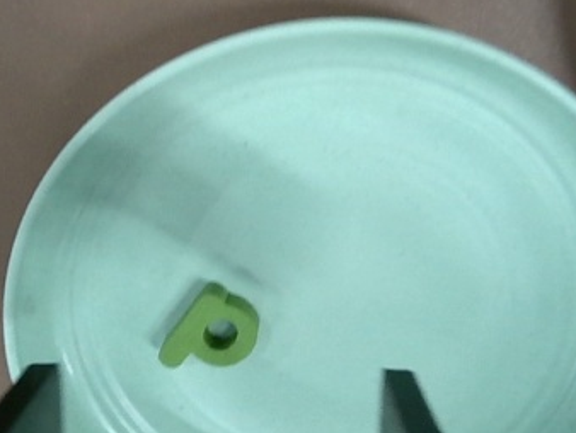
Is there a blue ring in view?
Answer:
nope
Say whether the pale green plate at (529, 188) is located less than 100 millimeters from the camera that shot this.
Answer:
nope
